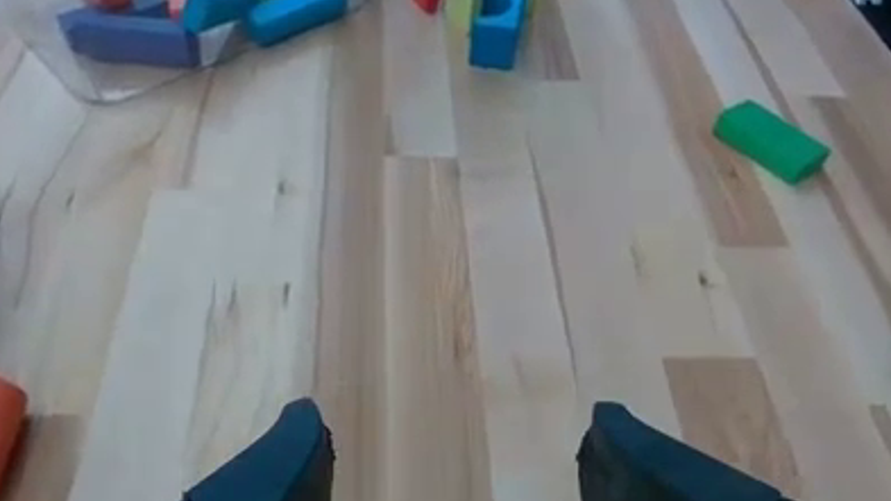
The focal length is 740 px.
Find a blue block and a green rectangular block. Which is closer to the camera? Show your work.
Blue block: pixel (311, 5), depth ≈ 50.8 cm
Green rectangular block: pixel (753, 130), depth ≈ 43.7 cm
Compare the depths: 43.7 < 50.8
Closer to the camera: green rectangular block
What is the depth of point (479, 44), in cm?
48.3
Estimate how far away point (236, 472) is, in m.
0.081
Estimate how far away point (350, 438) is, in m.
0.320
